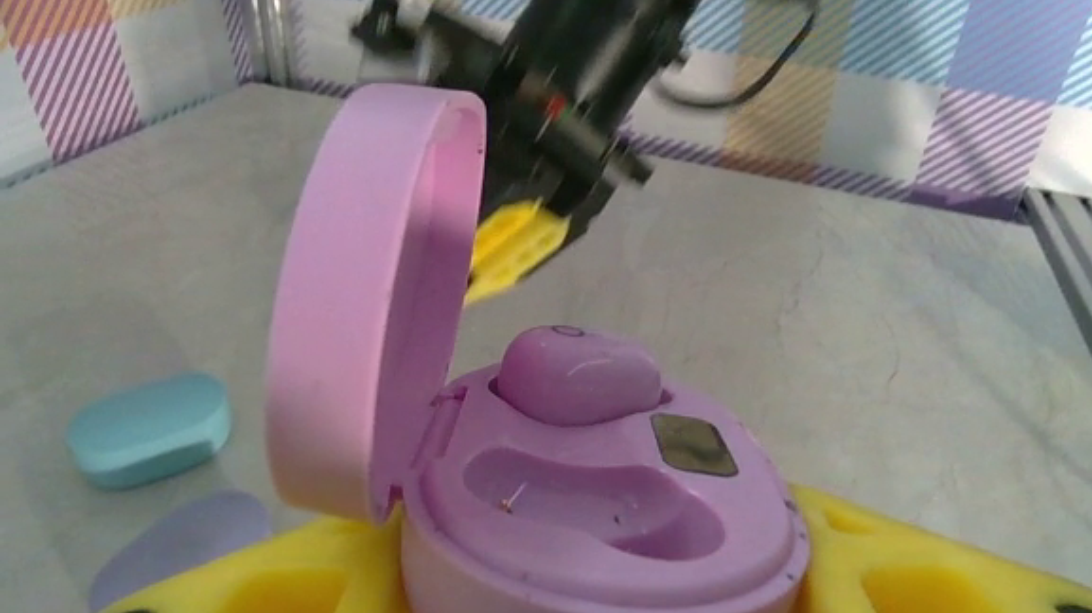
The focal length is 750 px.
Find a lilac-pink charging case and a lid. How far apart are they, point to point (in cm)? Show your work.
Lilac-pink charging case: pixel (602, 551), depth ≈ 5.9 cm
Lid: pixel (375, 267), depth ≈ 5.0 cm
Offset across the image ≈ 2.7 cm
Depth offset = 5.9 - 5.0 = 0.9 cm
Total distance = √(offset across the image² + depth offset²) = √(2.7² + 0.9²) = 2.8 cm
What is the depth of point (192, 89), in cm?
69.0
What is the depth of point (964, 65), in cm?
61.1
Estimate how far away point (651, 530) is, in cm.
6.8
